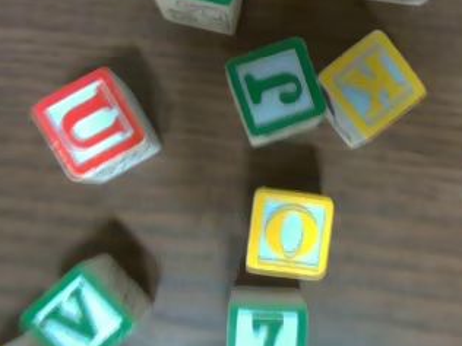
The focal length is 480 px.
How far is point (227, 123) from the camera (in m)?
0.20
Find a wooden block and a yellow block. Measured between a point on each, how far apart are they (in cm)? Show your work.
Wooden block: pixel (372, 85), depth ≈ 17.5 cm
Yellow block: pixel (293, 213), depth ≈ 17.5 cm
Offset in the image plane ≈ 5.6 cm
Depth offset = 17.5 - 17.5 = 0.0 cm
Distance = √(offset in the image plane² + depth offset²) = √(5.6² + 0.0²) = 5.6 cm
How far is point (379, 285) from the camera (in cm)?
21.1
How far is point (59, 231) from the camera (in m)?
0.20
